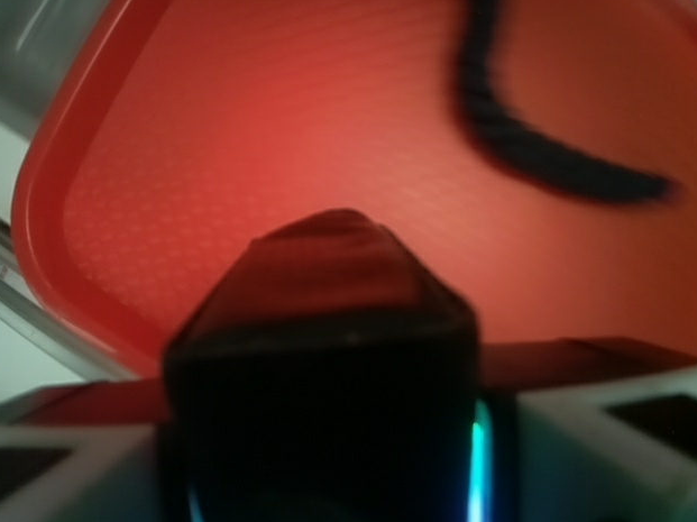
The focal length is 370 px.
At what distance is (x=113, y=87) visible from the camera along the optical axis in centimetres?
17.4

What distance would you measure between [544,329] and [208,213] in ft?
0.568

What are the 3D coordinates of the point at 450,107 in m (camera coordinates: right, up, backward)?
(0.049, 0.074, -0.178)

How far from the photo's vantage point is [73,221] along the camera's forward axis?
7.05 inches

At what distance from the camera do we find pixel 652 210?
178mm

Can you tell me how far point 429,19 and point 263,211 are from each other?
0.123 m

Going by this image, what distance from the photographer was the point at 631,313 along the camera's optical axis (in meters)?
0.178

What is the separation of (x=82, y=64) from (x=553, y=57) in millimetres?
224

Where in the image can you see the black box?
[324,365]

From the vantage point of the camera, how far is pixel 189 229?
17.9cm

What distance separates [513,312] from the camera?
0.178m

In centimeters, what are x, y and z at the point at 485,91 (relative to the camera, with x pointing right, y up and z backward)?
(6.6, 8.1, -17.7)

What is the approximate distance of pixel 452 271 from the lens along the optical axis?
0.179 m

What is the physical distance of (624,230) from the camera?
0.178 meters

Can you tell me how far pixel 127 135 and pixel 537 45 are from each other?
207mm
